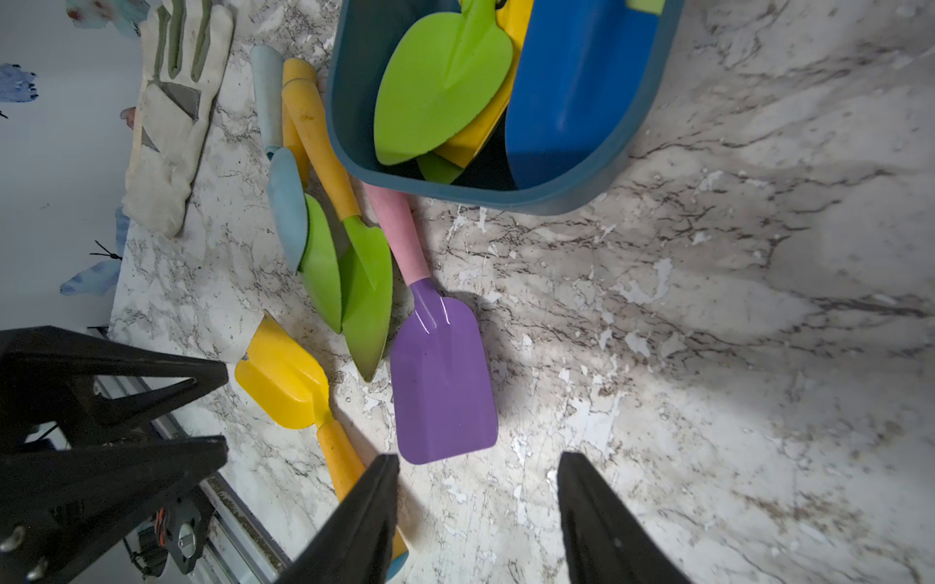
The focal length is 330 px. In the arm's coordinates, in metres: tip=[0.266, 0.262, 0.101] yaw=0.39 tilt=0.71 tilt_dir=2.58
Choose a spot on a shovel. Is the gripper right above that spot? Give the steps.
Shovel: pixel (277, 372)
Going straight down, the gripper lands at: (549, 404)
Offset right in the image ≈ -0.224 m
Offset up in the image ≈ 0.003 m
Image right, in the arm's axes = (cos(yaw), sin(yaw)) = (cos(0.39), sin(0.39)) = (0.925, 0.380)
Image up, in the arm's axes = (-sin(yaw), cos(yaw)) = (-0.380, 0.925)
Move = offset right × image right + offset up × image up = -0.224 × (0.925, 0.380) + 0.003 × (-0.380, 0.925) = (-0.208, -0.082) m
Goal = tip + move = (0.266, 0.262) + (-0.208, -0.082) = (0.058, 0.180) m
Length of the move = √((-0.208)² + (-0.082)²) = 0.224 m
Lined up (within 0.02 m)? 0.224 ≥ 0.02, so no
